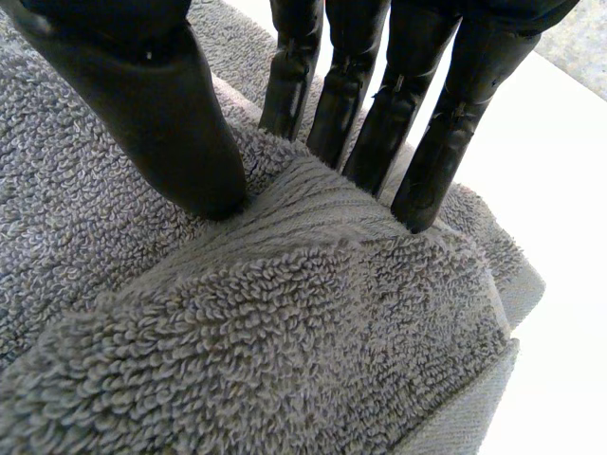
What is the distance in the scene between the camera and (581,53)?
0.445 metres

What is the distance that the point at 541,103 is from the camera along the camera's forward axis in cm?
39.5

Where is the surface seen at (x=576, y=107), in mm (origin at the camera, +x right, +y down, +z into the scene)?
(305, -129, 409)

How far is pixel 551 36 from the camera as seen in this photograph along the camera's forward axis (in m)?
0.457

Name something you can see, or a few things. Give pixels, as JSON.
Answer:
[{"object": "towel", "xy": [236, 360]}]

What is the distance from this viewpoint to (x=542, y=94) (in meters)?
0.405

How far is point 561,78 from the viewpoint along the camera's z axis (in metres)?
0.436

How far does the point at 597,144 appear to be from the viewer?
0.380 m

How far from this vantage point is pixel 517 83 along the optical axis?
1.330 feet

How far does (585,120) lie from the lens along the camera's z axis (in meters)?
0.399

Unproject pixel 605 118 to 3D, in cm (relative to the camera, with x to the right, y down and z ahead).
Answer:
(34.1, -11.9, 41.3)
